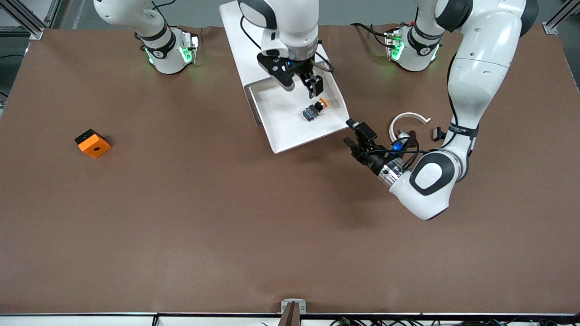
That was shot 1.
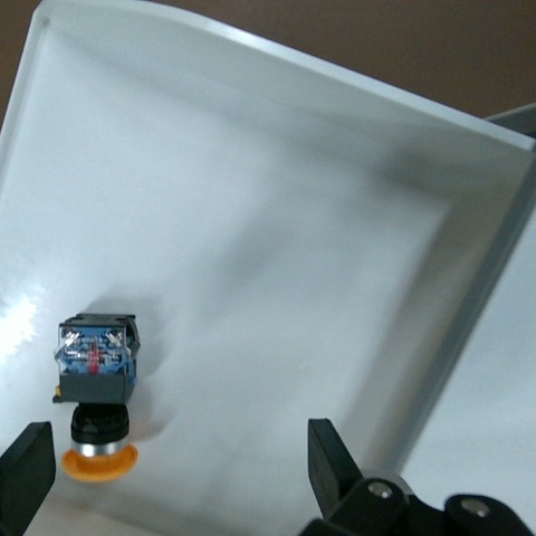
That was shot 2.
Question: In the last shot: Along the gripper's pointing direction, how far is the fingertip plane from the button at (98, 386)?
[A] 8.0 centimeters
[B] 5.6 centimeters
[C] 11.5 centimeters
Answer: B

